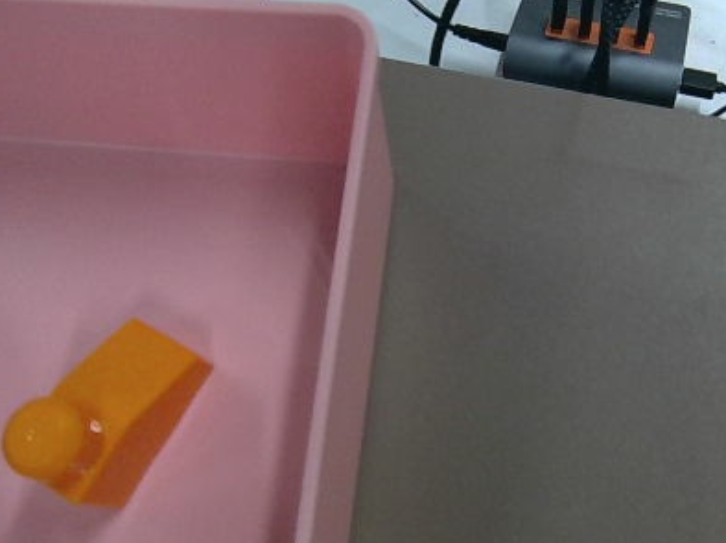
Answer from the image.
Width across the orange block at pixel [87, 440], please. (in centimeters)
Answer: 4.1 cm
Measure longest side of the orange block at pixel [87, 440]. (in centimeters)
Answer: 6.5 cm
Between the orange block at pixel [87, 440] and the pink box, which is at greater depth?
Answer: The pink box
